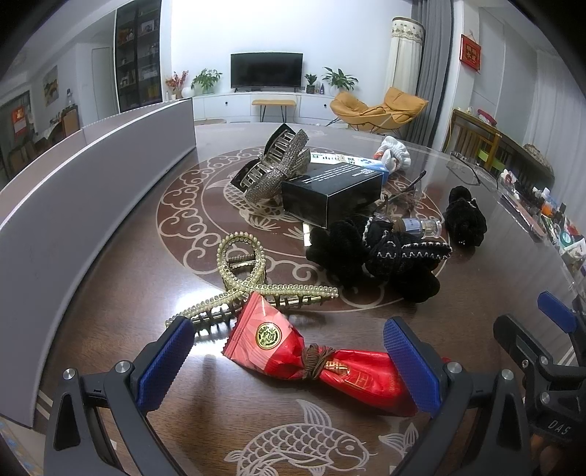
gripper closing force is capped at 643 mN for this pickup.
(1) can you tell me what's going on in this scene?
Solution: a gripper with blue and black fingers is reaching over a brown patterned table with a pile of small things on it, including decorated hair clips, black scrunchies, a black box and a red packet. behind the table is a bright living space with a tv, some plants and an orange-tan chair.
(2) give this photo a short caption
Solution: a robot gripper hovers over hair accessories and small packages on a patterned table.
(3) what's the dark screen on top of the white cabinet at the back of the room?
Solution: a flat-screen tv
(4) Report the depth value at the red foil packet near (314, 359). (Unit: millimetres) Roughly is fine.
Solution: approximately 102 millimeters
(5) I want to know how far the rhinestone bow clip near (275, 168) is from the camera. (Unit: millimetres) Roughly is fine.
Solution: approximately 211 millimeters
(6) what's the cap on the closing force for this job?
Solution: the closing force is capped at 643 mN.
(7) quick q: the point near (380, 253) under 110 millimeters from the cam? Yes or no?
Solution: no
